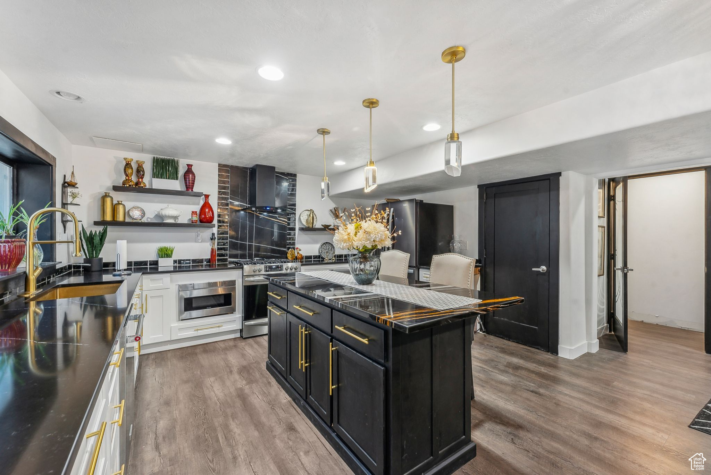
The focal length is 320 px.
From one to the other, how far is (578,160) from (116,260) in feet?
16.3

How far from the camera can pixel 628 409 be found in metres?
2.36

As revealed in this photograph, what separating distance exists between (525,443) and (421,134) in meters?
2.67

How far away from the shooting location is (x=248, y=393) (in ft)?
8.61

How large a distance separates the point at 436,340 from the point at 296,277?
1610 millimetres

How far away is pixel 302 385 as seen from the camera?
2354mm

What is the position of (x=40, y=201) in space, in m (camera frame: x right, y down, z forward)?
(-2.84, -0.32, 2.89)

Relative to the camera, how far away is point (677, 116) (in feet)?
6.24

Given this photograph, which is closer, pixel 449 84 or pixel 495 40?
pixel 495 40

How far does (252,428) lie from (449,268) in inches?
78.5

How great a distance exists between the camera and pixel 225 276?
13.3ft

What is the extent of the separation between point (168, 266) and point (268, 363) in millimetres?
1995

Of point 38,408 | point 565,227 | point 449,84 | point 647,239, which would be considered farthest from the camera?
point 647,239

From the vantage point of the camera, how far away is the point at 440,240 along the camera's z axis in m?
4.79

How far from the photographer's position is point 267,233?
503cm

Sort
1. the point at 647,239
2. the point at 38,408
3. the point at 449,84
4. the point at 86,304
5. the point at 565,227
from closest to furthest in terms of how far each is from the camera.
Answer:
the point at 38,408, the point at 86,304, the point at 449,84, the point at 565,227, the point at 647,239

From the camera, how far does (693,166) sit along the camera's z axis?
331cm

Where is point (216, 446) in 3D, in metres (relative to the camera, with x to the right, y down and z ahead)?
(-0.86, 1.29, 1.99)

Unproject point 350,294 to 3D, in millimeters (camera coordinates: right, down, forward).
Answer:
(-31, 378, 2111)

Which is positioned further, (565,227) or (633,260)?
(633,260)

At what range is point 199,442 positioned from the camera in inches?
79.6

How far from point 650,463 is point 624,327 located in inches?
86.3
